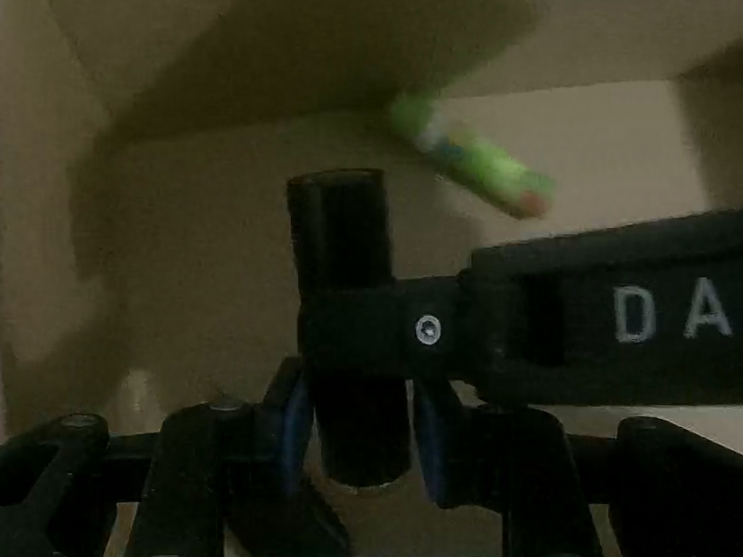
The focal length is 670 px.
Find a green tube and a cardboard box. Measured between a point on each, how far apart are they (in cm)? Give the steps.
Green tube: pixel (471, 159), depth ≈ 22.2 cm
Cardboard box: pixel (219, 49), depth ≈ 19.1 cm
Gap across the image ≈ 8.4 cm
Depth gap = 22.2 - 19.1 = 3.1 cm
Total distance = √(gap across the image² + depth gap²) = √(8.4² + 3.1²) = 9.0 cm
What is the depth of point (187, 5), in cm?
17.0
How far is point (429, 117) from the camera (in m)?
0.225
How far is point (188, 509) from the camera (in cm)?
7.4
